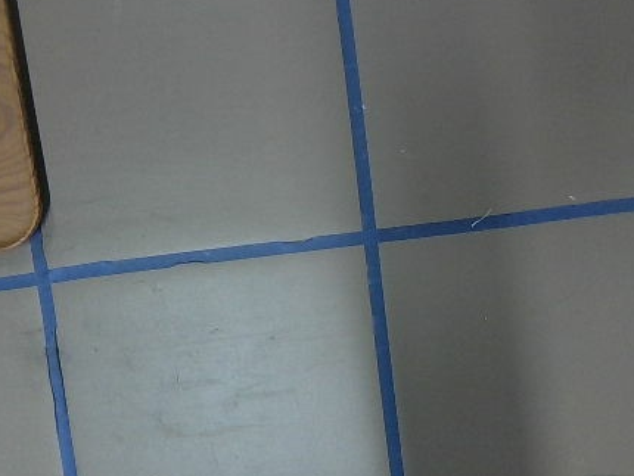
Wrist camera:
Q: How far does the camera sit from the point at 457,445? No need to be exact.
A: about 50cm
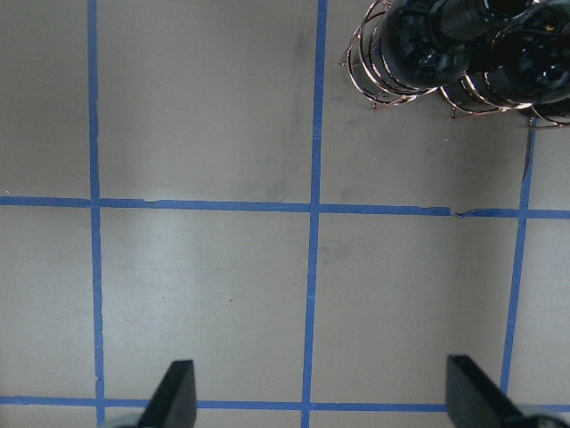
Q: How far does the camera sit from the point at 493,87? No need to be exact.
A: about 32cm
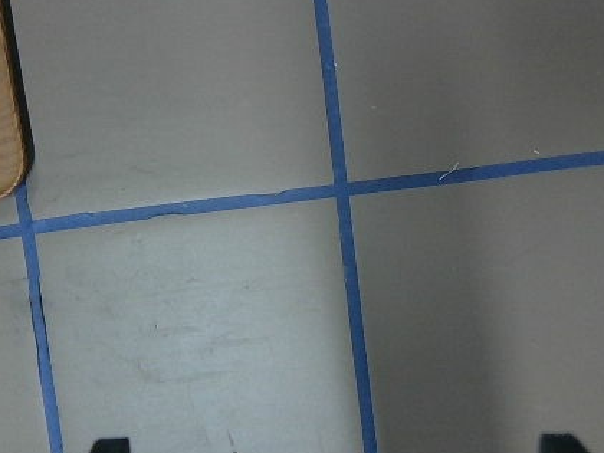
Q: How far does the camera sit from the point at 508,246? No need to be exact.
A: about 50cm
